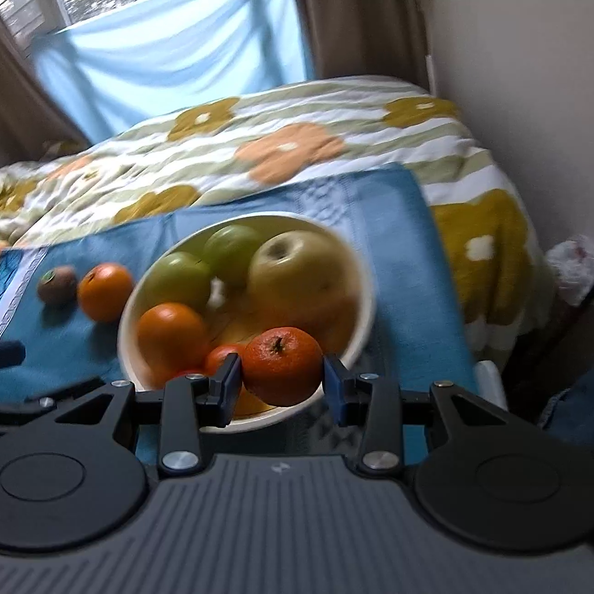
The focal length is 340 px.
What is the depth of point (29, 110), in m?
1.276
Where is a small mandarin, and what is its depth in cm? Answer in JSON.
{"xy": [283, 366], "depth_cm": 12.5}
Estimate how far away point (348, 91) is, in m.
1.013
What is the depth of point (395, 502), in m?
0.045
